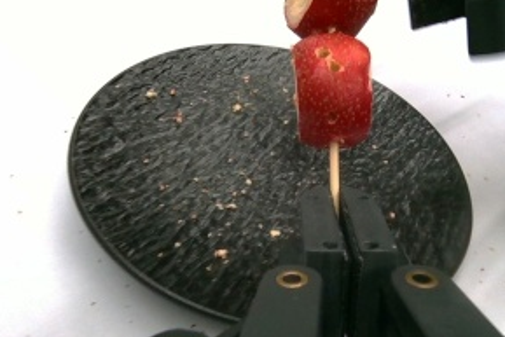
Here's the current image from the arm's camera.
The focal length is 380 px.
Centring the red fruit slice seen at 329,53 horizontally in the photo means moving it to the left.
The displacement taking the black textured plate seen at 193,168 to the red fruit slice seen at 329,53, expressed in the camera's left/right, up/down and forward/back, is 6.1 centimetres to the right, 2.0 centimetres up and 10.2 centimetres back.
